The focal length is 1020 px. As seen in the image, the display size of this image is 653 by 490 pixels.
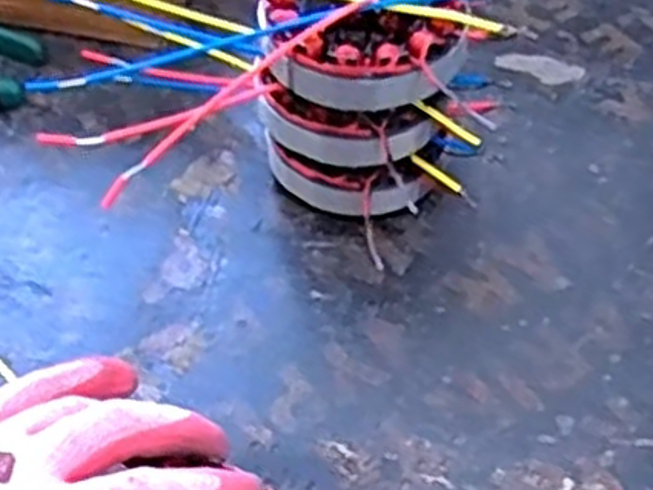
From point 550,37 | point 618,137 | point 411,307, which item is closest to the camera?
point 411,307

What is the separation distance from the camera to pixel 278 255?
47.4cm

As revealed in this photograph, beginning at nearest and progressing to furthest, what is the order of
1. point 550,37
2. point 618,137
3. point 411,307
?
point 411,307 → point 618,137 → point 550,37

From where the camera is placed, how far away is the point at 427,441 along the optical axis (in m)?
0.410

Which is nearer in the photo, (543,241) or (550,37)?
(543,241)

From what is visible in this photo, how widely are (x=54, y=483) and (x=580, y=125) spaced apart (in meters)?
0.330

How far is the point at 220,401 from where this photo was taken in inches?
16.69

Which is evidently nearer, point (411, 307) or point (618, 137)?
point (411, 307)

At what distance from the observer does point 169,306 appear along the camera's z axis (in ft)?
1.487

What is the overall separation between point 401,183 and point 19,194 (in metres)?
0.182

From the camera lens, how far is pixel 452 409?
42.0cm

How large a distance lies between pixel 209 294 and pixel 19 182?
0.116 meters

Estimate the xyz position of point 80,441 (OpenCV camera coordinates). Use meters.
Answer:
(-0.080, 0.065, 0.333)

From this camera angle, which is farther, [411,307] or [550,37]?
[550,37]

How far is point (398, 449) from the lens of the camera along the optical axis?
40.8 cm

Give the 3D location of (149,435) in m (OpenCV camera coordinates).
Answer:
(-0.061, 0.067, 0.350)

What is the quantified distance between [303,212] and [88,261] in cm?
10.2

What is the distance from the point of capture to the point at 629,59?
0.563 m

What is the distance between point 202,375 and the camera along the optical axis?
1.416ft

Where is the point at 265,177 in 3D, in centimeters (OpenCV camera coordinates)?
(-2.9, -3.2, 50.3)

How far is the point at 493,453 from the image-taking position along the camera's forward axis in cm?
40.6

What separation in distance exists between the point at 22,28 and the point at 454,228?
0.254 metres

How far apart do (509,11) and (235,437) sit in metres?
0.308
